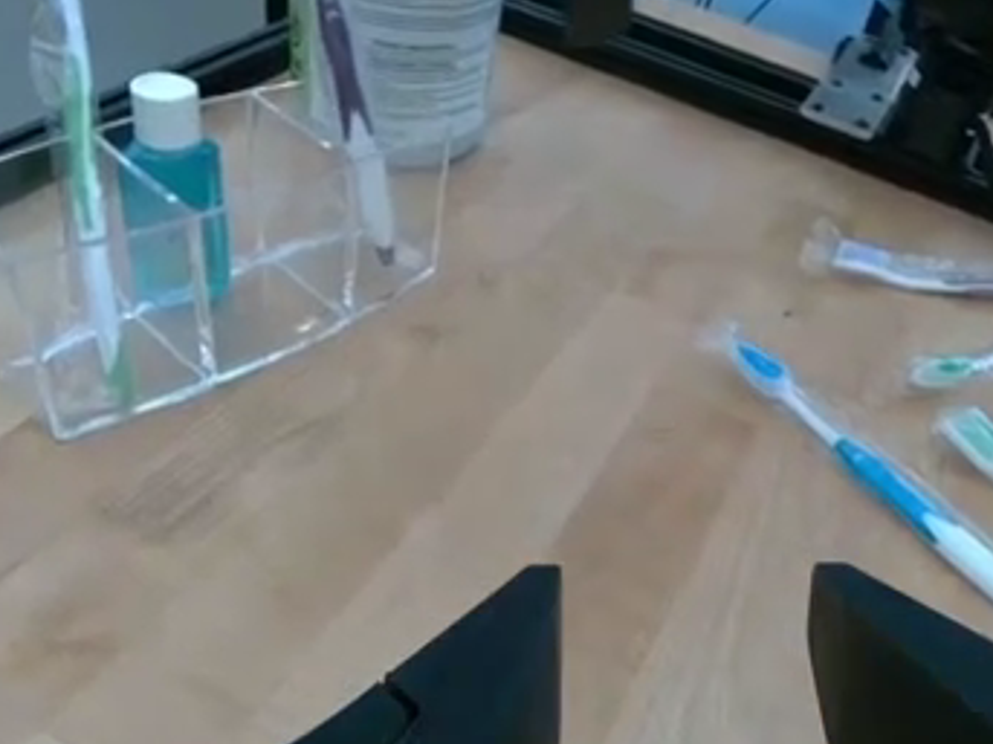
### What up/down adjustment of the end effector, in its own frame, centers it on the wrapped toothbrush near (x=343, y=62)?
Go 67 millimetres up.

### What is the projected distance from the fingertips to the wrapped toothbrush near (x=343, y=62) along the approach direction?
Around 301 millimetres to go.

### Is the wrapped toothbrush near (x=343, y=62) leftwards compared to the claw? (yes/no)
yes

